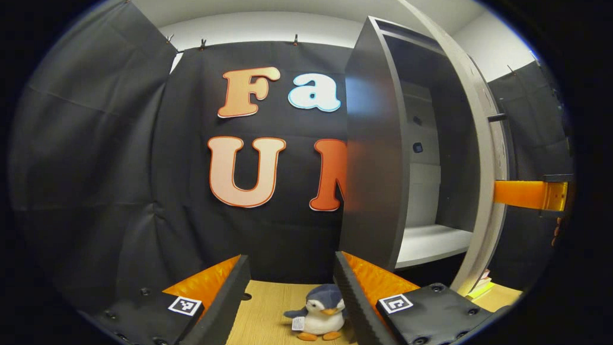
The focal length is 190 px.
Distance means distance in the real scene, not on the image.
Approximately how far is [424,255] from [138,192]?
3.112ft

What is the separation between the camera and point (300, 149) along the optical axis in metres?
0.72

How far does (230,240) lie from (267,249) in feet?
0.53

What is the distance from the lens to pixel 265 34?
2.832 feet

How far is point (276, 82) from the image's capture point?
0.79 meters

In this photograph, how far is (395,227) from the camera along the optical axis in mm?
266

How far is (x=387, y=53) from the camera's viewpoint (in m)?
0.29

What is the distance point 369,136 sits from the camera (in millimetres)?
421

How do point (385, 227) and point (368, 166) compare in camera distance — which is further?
point (368, 166)

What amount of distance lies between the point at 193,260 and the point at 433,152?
3.705 ft

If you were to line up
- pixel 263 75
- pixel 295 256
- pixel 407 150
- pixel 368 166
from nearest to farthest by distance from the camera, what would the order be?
pixel 407 150 → pixel 368 166 → pixel 295 256 → pixel 263 75

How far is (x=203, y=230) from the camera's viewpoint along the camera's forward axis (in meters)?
0.69

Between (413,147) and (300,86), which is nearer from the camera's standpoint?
(413,147)

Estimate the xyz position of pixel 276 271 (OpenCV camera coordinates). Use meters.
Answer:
(-0.115, 0.467, 0.682)

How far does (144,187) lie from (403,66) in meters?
1.13

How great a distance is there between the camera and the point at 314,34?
88.5cm

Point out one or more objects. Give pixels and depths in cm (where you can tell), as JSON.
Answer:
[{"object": "grey cabinet", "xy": [373, 150], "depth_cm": 39.5}, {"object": "light wooden table", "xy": [266, 335]}, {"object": "plush penguin", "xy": [319, 319]}]

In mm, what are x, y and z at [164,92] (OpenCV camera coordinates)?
(-710, -465, 680)
